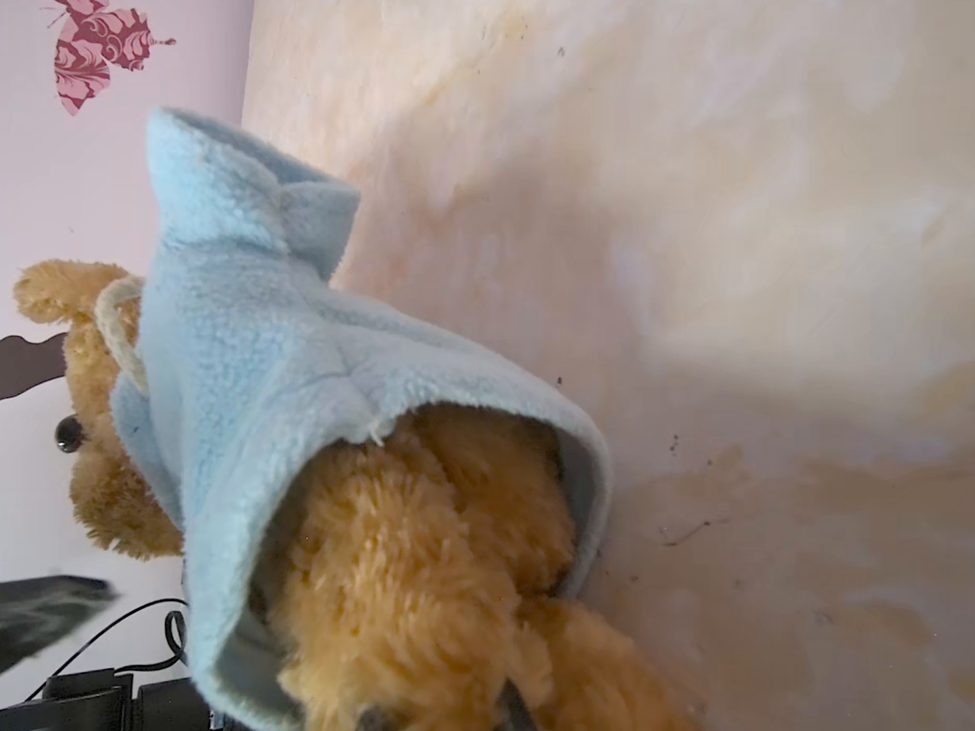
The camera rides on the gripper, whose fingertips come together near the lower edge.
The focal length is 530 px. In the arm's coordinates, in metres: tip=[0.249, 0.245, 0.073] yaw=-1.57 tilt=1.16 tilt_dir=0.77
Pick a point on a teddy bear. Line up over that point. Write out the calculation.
Teddy bear: pixel (427, 548)
Going straight down, the gripper lands at: (436, 710)
Error right in the picture ≈ 0.008 m
Error up in the picture ≈ 0.026 m
Picture right, in the arm's axes = (cos(yaw), sin(yaw)) = (cos(-1.57), sin(-1.57)) = (0.001, -1.000)
Picture up, in the arm's axes = (-sin(yaw), cos(yaw)) = (1.000, 0.001)
Move = error right × picture right + error up × picture up = 0.008 × (0.001, -1.000) + 0.026 × (1.000, 0.001) = (0.026, -0.008) m
Goal = tip + move = (0.249, 0.245) + (0.026, -0.008) = (0.275, 0.237) m
Length of the move = √(0.026² + (-0.008)²) = 0.027 m
Lined up to begin with (within 0.02 m)? 0.027 ≥ 0.02, so no
